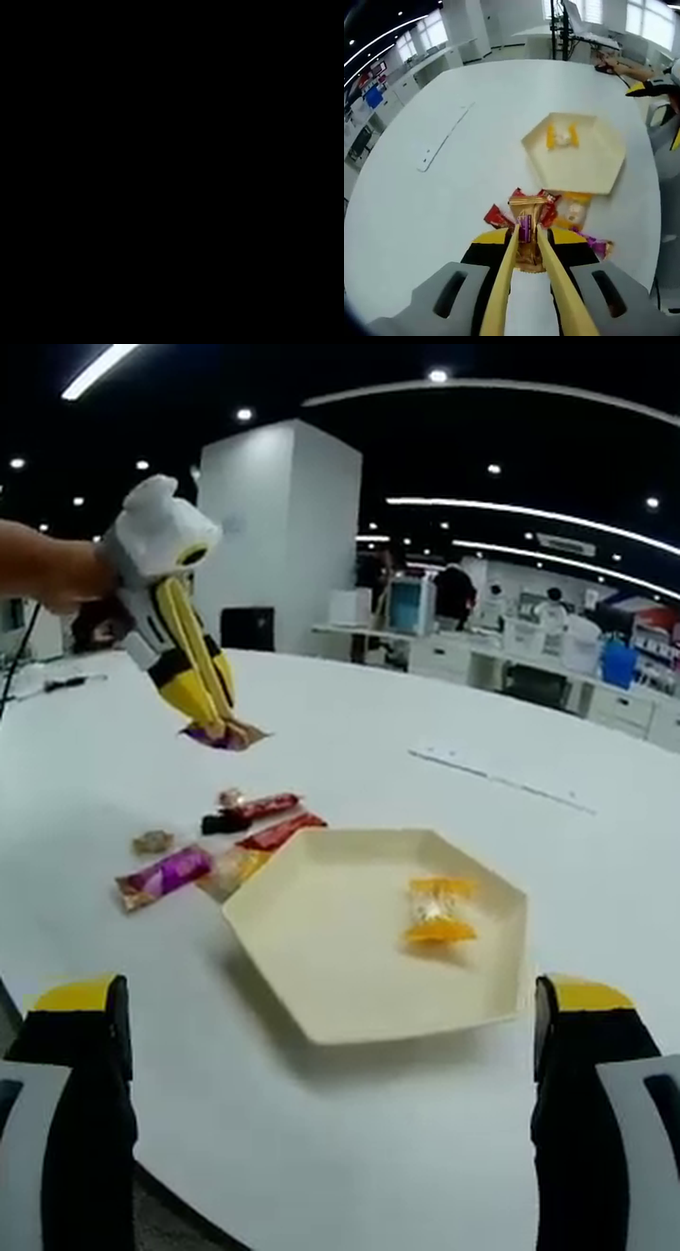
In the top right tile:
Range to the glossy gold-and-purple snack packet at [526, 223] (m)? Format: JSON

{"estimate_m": 0.129}

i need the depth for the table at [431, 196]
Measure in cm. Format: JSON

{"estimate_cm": 31.4}

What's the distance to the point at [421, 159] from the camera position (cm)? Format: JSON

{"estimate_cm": 38.7}

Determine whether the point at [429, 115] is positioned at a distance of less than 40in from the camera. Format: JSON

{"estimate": true}

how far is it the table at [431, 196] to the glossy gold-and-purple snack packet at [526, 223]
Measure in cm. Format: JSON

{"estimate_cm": 27.8}

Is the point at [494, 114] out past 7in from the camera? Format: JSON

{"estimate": true}

